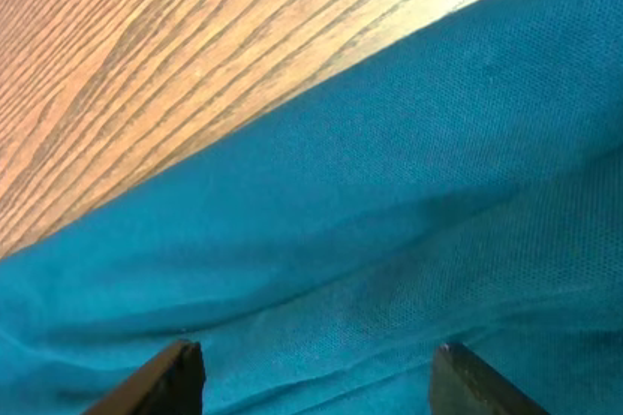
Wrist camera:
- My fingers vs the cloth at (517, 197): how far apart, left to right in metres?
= right by 0.066
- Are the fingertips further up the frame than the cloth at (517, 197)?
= no
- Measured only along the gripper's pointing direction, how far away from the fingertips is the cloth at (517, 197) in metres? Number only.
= 0.073
